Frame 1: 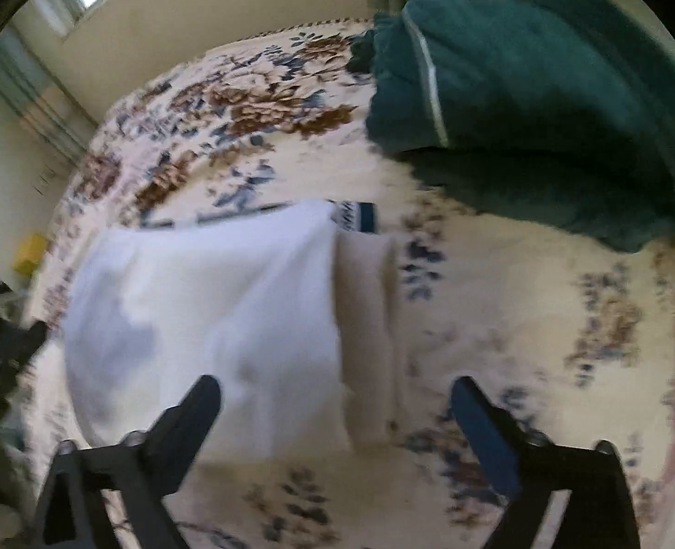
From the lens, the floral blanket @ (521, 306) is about 36.0 cm away.
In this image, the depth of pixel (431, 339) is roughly 36.1 cm.
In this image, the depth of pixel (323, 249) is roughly 21.8 cm.
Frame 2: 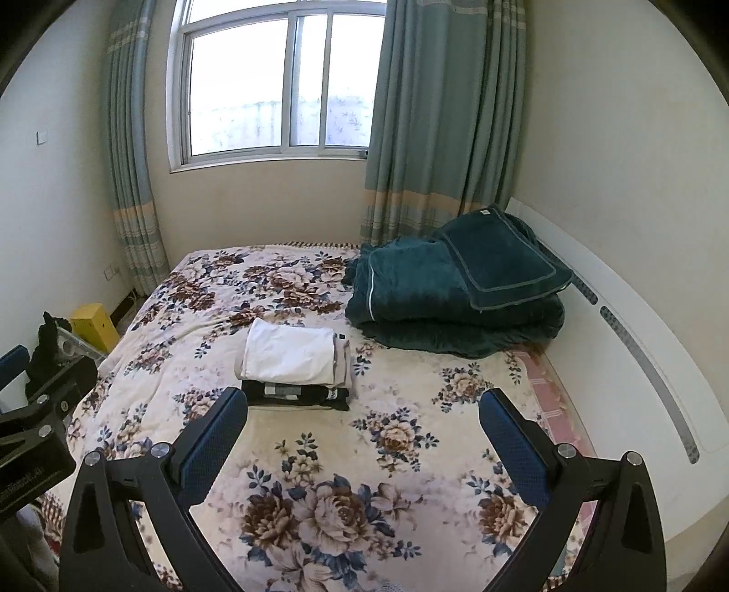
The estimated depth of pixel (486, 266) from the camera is 103.8 cm.
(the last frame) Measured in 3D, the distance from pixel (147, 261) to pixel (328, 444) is 220.3 cm.
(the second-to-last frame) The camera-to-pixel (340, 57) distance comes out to 61.9 cm.
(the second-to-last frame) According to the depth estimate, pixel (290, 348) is 19.1 cm from the camera.
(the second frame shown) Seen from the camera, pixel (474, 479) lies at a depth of 71.9 cm.
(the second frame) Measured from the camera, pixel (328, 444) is 80.6 cm away.
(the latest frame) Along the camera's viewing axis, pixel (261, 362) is 82.2 cm out.
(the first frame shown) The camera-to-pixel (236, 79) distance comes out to 63.1 cm.
